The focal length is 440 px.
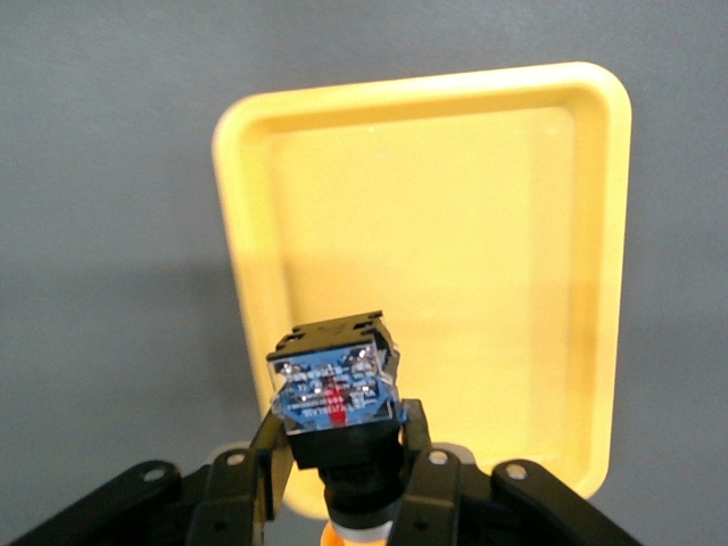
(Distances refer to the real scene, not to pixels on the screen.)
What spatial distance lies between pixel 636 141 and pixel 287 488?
1.233 feet

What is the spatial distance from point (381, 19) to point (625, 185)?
193 millimetres

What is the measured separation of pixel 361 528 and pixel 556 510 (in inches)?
2.52

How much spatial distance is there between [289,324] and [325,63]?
0.191 meters

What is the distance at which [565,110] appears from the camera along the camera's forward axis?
29.6 centimetres

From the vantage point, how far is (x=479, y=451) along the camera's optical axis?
37.6 cm

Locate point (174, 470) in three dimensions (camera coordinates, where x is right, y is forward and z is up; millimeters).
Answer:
(-49, 112, -50)

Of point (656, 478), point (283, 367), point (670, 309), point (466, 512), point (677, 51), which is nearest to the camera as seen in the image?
point (466, 512)

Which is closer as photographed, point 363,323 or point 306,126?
point 363,323

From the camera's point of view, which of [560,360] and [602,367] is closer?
[602,367]

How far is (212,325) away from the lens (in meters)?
0.356

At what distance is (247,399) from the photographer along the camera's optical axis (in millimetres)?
374

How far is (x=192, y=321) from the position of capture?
356 millimetres

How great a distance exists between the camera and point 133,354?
0.366m

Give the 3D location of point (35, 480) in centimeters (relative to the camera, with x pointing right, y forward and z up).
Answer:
(-31.0, 40.8, -19.3)

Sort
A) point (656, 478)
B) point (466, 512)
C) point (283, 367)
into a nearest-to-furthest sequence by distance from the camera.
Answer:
point (466, 512), point (283, 367), point (656, 478)

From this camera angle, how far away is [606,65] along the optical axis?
11.41 inches

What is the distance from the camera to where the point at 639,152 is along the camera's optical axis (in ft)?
0.999

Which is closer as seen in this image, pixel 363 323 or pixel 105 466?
pixel 363 323

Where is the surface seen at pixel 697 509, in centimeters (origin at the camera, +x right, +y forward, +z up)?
(29.1, 38.5, -20.6)

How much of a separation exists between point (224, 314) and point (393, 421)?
0.256 m

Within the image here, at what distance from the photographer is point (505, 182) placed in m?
0.312

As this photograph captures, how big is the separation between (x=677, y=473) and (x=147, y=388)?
462 millimetres
